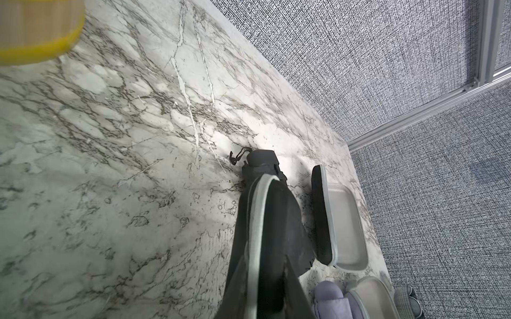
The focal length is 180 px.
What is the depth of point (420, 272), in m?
0.594
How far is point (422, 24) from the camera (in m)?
0.488
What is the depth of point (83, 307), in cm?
11.3
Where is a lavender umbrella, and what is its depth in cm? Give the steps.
Position in the image: (328, 300)
Opposite edges: (314, 299), (348, 299)
Apparent size = 348 - 314 = 34 px
Real size ~ 4.8 cm
Distance from the camera = focal length * real size / apparent size = 180 * 4.8 / 34 = 25.4 cm
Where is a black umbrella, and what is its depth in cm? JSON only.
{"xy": [260, 161], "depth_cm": 24.1}
